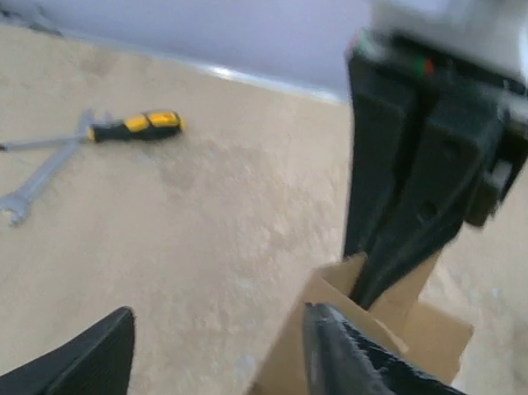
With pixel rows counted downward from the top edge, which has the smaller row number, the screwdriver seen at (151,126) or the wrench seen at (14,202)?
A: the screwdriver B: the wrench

A: the screwdriver

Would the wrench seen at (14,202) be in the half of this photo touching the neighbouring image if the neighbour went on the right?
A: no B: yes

A: no

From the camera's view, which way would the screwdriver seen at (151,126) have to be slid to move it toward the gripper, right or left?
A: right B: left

A: right

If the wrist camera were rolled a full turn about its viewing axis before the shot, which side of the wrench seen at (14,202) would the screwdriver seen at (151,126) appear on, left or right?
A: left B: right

B: right

